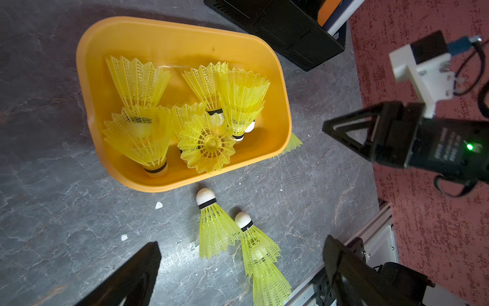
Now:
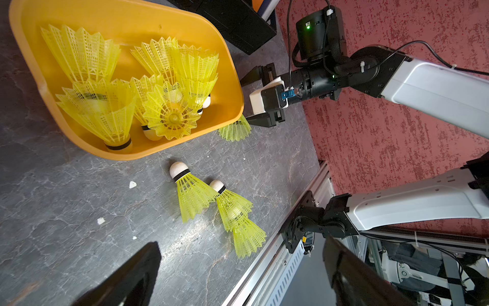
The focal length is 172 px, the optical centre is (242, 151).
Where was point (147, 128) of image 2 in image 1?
[179, 152]
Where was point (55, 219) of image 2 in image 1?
[87, 230]
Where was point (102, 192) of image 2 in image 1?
[130, 209]
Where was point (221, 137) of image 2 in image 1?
[258, 164]
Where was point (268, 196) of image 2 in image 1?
[304, 237]
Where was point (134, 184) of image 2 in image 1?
[160, 205]
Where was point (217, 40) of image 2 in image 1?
[271, 61]
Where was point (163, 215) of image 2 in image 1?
[183, 241]
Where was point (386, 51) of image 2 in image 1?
moved
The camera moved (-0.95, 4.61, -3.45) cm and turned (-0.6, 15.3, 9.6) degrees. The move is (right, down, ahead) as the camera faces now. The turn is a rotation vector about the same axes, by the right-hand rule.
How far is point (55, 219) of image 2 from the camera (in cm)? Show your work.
In image 1: (87, 230)
Lens distortion: small, but non-square pixels can throw off triangulation
Depth by eye: about 17.7 cm
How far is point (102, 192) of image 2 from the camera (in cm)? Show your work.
In image 1: (130, 209)
Lens distortion: small
With the camera's turn undone = (130, 209) rotated by (0.6, -15.3, -9.6) degrees = (65, 248)
Shift in y = 248 - 192 = 56 px
Pixels from centre = 248 - 151 = 97 px
Depth = (focal length * move down - pixels from centre * move ahead) / shift = (172 * 4.61 - 97 * (-3.45)) / 56 = (792.92 - (-334.65)) / 56 = 1127.57 / 56 = 20.1 cm
